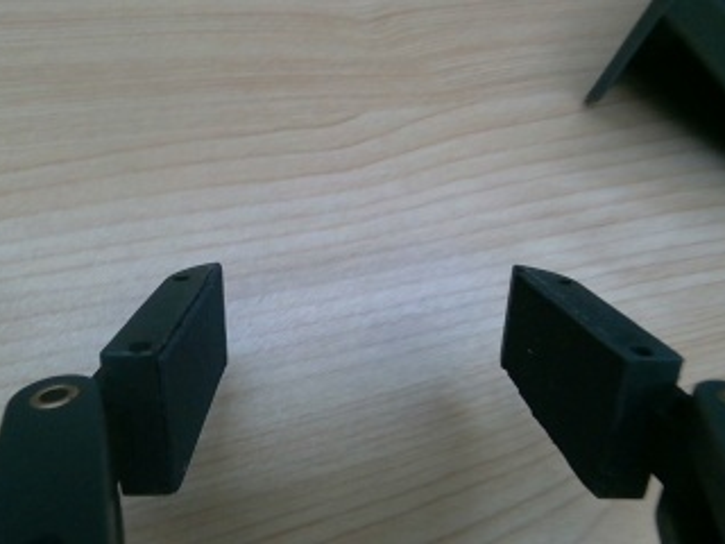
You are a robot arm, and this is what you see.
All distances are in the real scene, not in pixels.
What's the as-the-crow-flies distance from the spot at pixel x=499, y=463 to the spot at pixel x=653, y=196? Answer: 0.102 meters.
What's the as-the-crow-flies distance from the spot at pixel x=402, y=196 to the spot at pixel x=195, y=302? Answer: 0.083 meters.
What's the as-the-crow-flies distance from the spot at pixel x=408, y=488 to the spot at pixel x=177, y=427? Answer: 0.059 meters.
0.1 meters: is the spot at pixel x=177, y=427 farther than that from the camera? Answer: No.
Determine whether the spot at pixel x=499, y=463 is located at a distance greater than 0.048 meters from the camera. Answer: Yes.
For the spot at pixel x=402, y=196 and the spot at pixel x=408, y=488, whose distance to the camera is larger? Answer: The spot at pixel x=402, y=196.
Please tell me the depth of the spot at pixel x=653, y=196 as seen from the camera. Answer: 0.162 meters.
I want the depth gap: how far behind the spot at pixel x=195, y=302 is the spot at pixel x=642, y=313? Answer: 0.060 meters.
